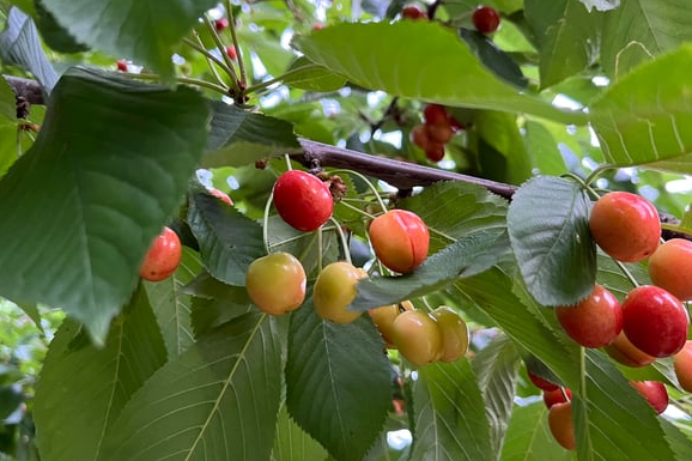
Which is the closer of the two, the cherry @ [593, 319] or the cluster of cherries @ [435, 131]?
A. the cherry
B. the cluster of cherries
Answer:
A
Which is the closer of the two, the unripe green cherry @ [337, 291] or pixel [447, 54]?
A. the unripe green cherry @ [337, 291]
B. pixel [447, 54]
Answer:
B
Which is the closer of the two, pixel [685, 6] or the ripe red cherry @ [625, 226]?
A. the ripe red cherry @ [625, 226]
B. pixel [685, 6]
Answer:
A
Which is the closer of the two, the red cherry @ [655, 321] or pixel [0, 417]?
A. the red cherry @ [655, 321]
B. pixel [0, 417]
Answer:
A
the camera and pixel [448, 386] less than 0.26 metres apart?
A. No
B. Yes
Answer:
A
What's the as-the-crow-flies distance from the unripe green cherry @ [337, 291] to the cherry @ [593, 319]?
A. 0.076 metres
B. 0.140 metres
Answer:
A
